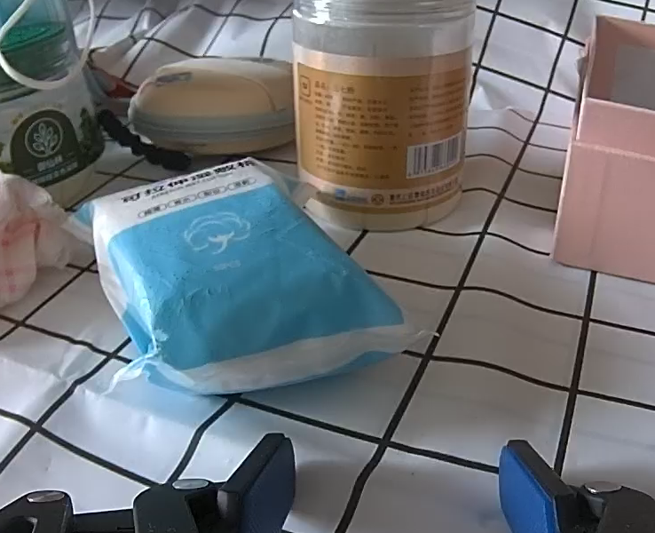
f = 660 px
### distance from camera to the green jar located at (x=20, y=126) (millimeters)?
276 millimeters

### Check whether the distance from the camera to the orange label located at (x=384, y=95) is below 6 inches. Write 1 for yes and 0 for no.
0

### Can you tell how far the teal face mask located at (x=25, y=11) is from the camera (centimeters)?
27.2 centimeters

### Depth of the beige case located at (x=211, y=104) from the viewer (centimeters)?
32.5 centimeters

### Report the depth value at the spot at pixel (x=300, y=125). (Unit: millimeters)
277 millimeters

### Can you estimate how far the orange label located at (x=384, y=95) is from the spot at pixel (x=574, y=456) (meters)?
0.148 meters

